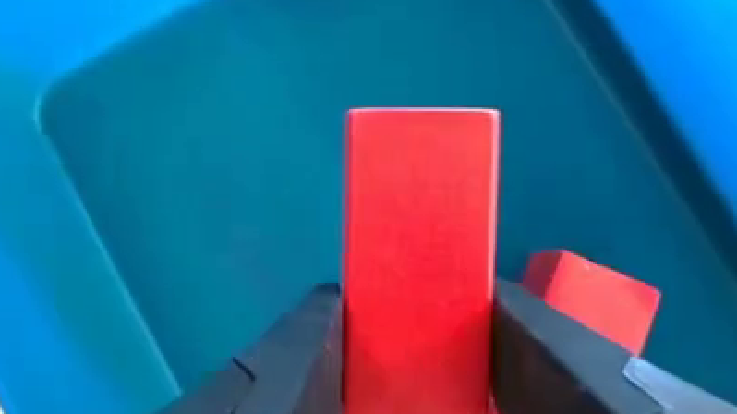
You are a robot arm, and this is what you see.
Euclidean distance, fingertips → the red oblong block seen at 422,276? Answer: I'd put it at 0.019 metres.
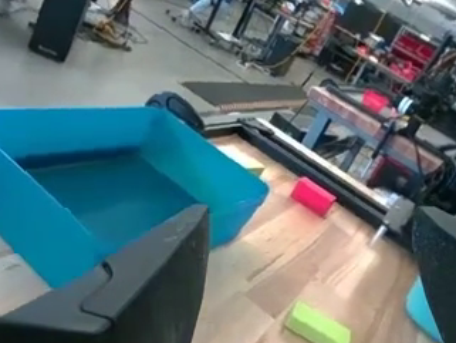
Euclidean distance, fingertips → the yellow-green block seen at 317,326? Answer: I'd put it at 0.350 metres.
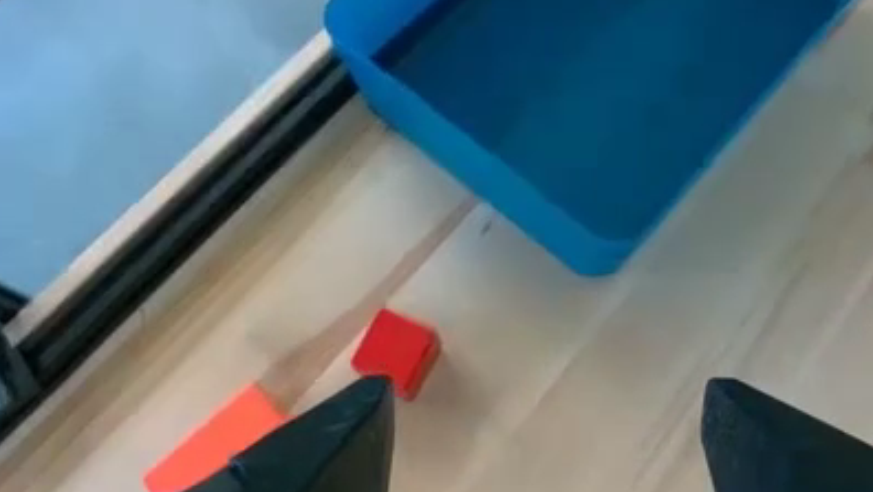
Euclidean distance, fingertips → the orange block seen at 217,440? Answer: I'd put it at 0.235 metres.
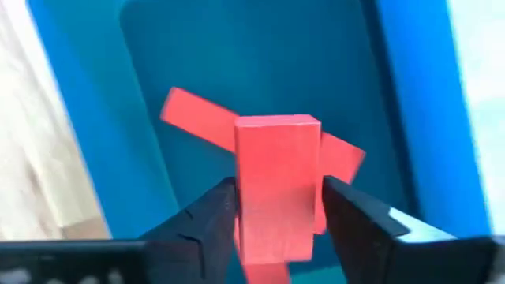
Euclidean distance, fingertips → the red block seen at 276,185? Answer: I'd put it at 0.013 metres.
